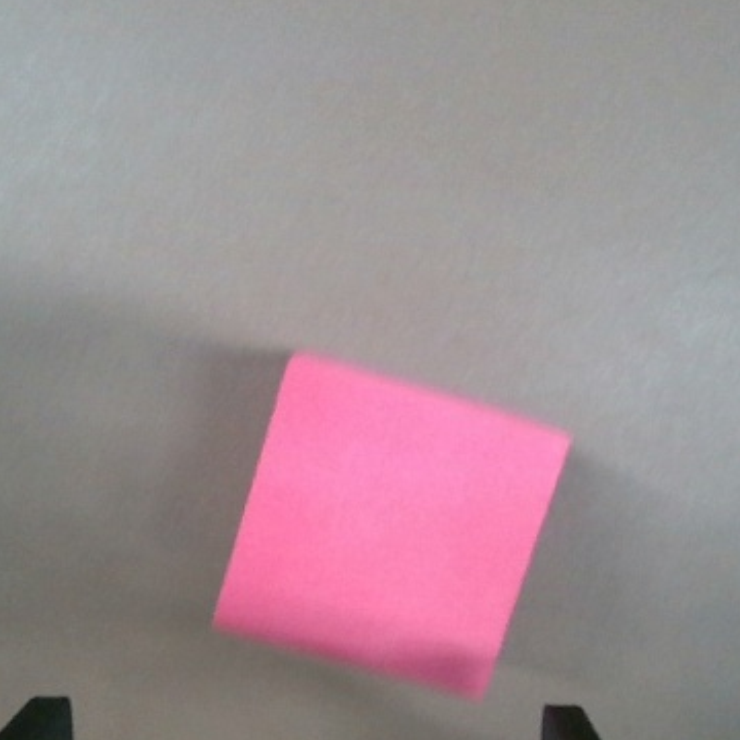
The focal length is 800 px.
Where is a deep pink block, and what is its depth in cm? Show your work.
Pixel: (399, 498)
Endpoints: (251, 487), (527, 568)
Span in pixels = √((527 − 251)² + (568 − 487)²) = 288 px
Physical span ≈ 5.8 cm
Depth = focal length × physical span ÷ span in pixels = 800 × 5.8 ÷ 288 = 16.1 cm
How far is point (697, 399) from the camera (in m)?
0.215
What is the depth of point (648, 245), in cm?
21.1
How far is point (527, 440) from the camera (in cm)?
16.0
